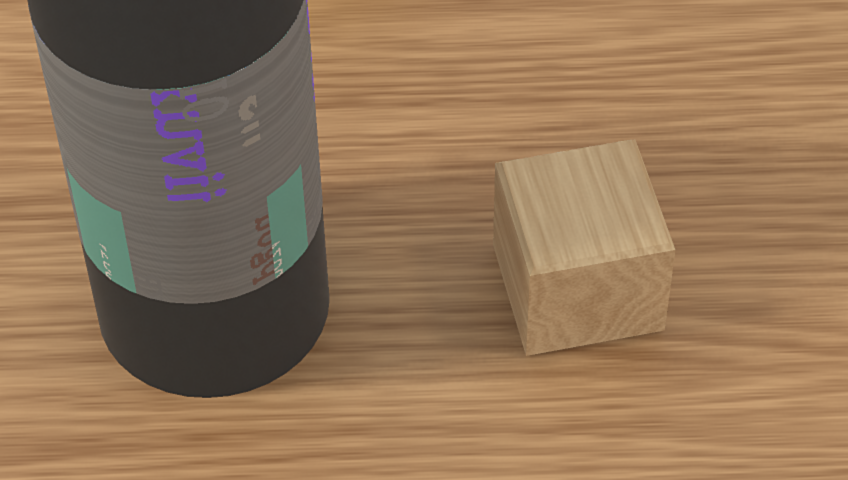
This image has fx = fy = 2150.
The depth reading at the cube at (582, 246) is 519 millimeters.
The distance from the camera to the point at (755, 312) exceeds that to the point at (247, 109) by 92 millimeters.
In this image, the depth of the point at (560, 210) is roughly 526 millimeters.
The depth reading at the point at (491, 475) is 522 millimeters.
